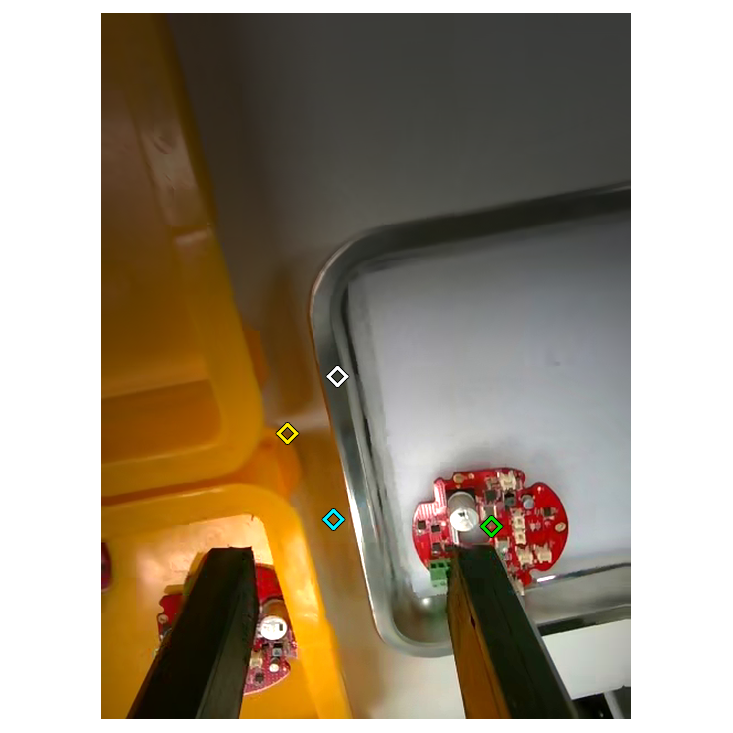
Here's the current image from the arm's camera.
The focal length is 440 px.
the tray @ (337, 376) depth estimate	0.204 m
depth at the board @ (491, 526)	0.254 m
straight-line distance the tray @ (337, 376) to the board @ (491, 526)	0.136 m
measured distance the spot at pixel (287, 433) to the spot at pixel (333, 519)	0.064 m
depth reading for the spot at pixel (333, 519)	0.260 m
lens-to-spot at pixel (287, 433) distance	0.240 m
